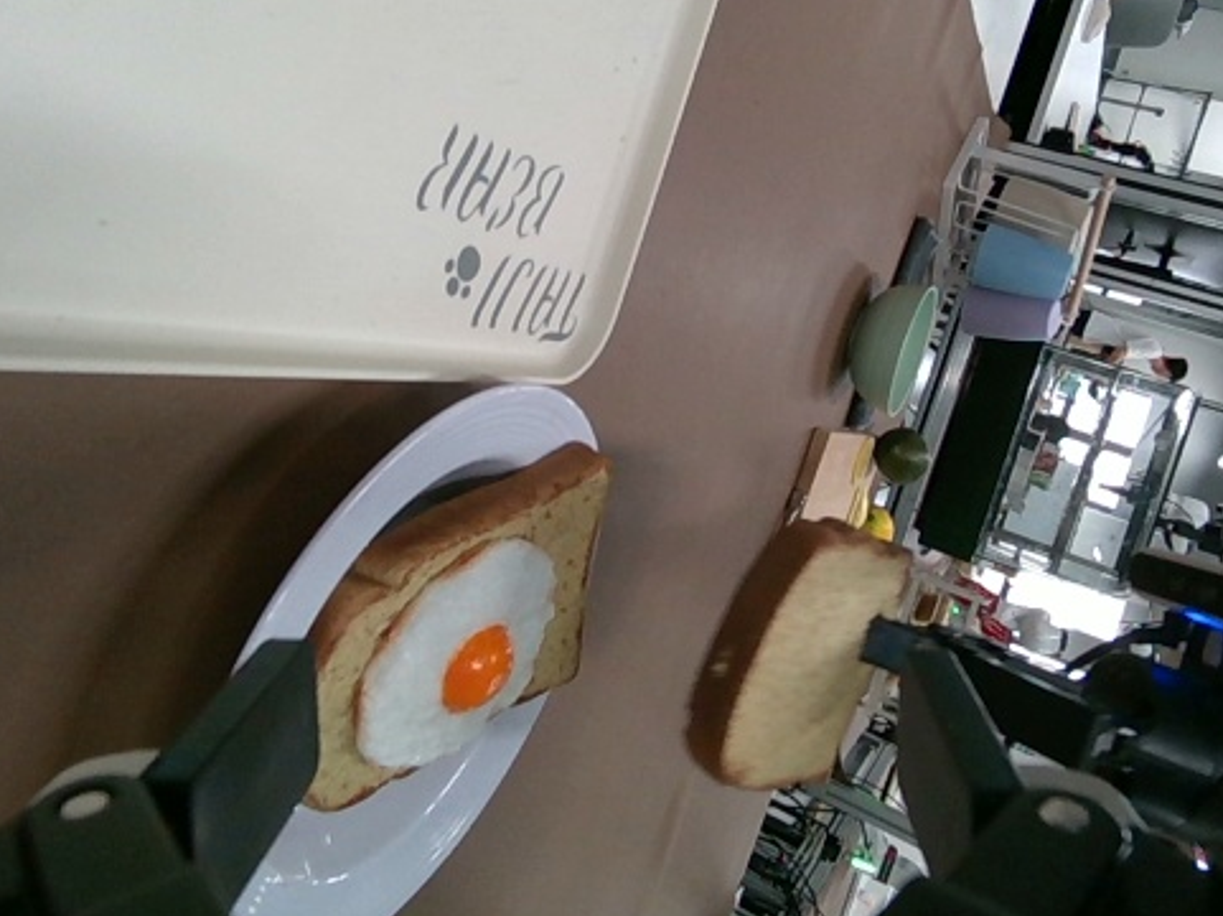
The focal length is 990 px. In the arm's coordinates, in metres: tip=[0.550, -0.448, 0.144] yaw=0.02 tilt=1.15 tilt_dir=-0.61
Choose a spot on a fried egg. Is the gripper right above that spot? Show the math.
Fried egg: at (451, 662)
Spot straight below the gripper: (40, 417)
Offset right in the picture: about 0.063 m
Offset up in the picture: about -0.152 m
Picture right, in the arm's axes = (cos(yaw), sin(yaw)) = (cos(0.02), sin(0.02)) = (1.000, 0.020)
Picture up, in the arm's axes = (-sin(yaw), cos(yaw)) = (-0.020, 1.000)
Move = offset right * picture right + offset up * picture up = 0.063 * (1.000, 0.020) + (-0.152) * (-0.020, 1.000) = (0.066, -0.151) m
Target = tip + move = (0.550, -0.448) + (0.066, -0.151) = (0.616, -0.599) m
Distance to move = sqrt(0.066^2 + (-0.151)^2) = 0.165 m
Lined up (within 0.02 m)? 0.165 >= 0.02, so no
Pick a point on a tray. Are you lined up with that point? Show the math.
Tray: at (275, 31)
Spot straight below the gripper: (40, 417)
Offset right in the picture: about 0.088 m
Offset up in the picture: about 0.060 m
Picture right, in the arm's axes = (cos(yaw), sin(yaw)) = (cos(0.02), sin(0.02)) = (1.000, 0.020)
Picture up, in the arm's axes = (-sin(yaw), cos(yaw)) = (-0.020, 1.000)
Move = offset right * picture right + offset up * picture up = 0.088 * (1.000, 0.020) + 0.060 * (-0.020, 1.000) = (0.087, 0.062) m
Target = tip + move = (0.550, -0.448) + (0.087, 0.062) = (0.637, -0.386) m
Distance to move = sqrt(0.087^2 + 0.062^2) = 0.107 m
Lined up (within 0.02 m)? 0.107 >= 0.02, so no
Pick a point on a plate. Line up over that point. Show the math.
Plate: at (349, 866)
Spot straight below the gripper: (40, 417)
Offset right in the picture: about 0.009 m
Offset up in the picture: about -0.220 m
Picture right, in the arm's axes = (cos(yaw), sin(yaw)) = (cos(0.02), sin(0.02)) = (1.000, 0.020)
Picture up, in the arm's axes = (-sin(yaw), cos(yaw)) = (-0.020, 1.000)
Move = offset right * picture right + offset up * picture up = 0.009 * (1.000, 0.020) + (-0.220) * (-0.020, 1.000) = (0.013, -0.220) m
Target = tip + move = (0.550, -0.448) + (0.013, -0.220) = (0.563, -0.668) m
Distance to move = sqrt(0.013^2 + (-0.220)^2) = 0.220 m
Lined up to begin with (within 0.02 m)? 0.220 >= 0.02, so no
